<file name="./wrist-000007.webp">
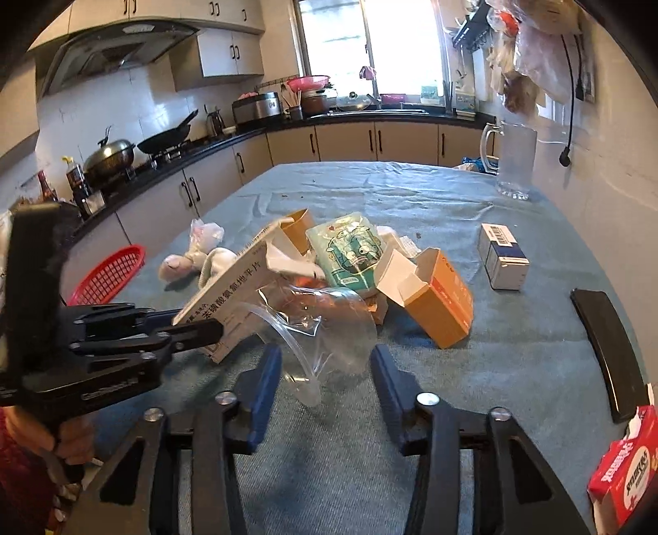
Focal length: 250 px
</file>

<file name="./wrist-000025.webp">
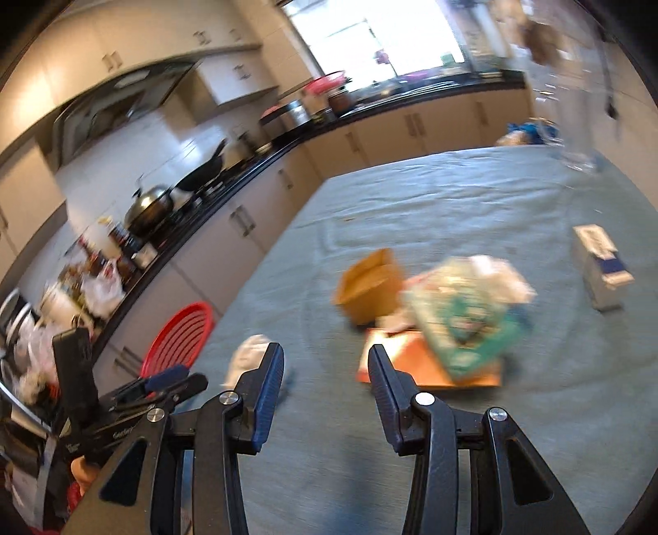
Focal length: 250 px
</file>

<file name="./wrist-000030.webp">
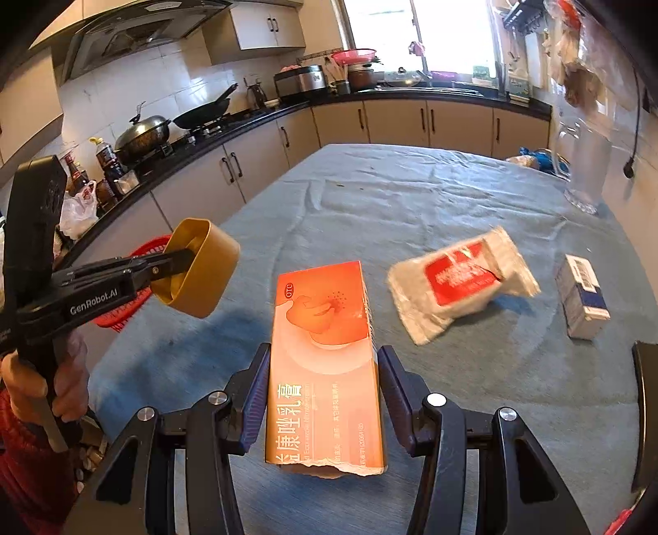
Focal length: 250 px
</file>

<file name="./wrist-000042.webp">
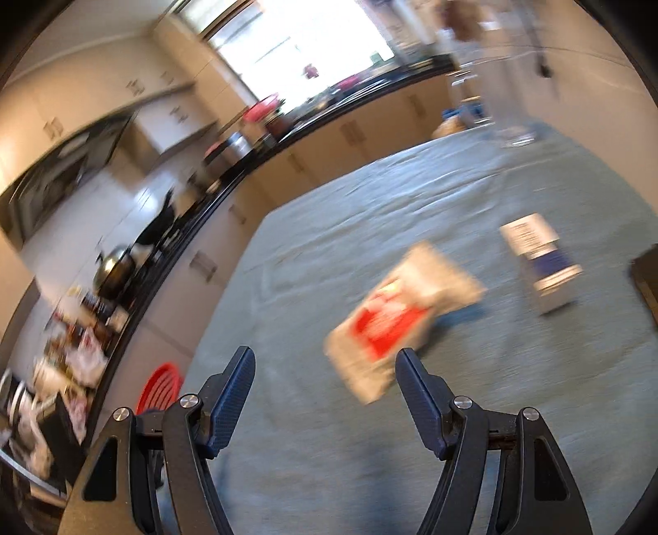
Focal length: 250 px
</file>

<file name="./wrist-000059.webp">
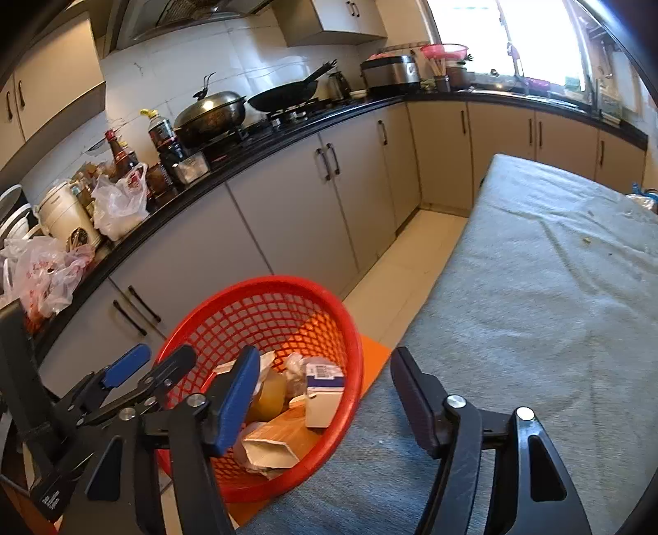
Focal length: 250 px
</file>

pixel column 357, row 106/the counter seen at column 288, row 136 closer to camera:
The counter seen at column 288, row 136
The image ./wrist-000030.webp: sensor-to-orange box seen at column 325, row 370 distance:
0.1 m
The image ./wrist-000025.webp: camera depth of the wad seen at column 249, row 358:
0.2 m
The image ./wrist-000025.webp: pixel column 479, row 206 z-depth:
0.3 m
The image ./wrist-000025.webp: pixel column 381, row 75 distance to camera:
1.3 m
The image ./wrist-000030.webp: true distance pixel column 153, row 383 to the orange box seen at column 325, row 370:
0.2 m
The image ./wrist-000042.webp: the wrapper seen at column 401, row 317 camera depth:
0.2 m
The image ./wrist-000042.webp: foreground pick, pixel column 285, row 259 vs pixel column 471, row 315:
Pixel column 471, row 315
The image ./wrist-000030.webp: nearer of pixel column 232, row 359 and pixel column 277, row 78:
Pixel column 232, row 359
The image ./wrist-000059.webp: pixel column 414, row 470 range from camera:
0.1 m
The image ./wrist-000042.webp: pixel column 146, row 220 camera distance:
1.3 m
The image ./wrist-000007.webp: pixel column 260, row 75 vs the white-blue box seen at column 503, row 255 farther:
Pixel column 260, row 75
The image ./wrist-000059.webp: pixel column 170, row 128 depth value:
0.5 m
